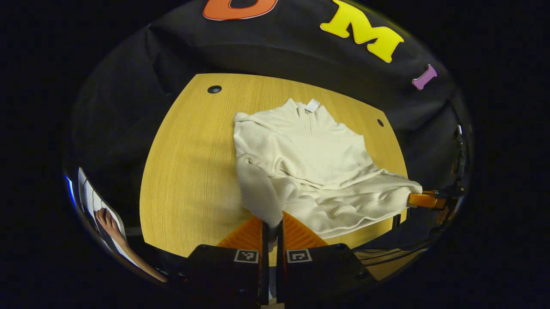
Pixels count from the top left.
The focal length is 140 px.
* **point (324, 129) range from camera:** 14 inches
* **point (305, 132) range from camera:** 13 inches
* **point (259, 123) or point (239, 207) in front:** point (239, 207)
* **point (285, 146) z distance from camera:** 11 inches
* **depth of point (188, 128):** 12 inches
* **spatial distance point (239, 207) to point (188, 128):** 10 inches
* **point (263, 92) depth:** 16 inches
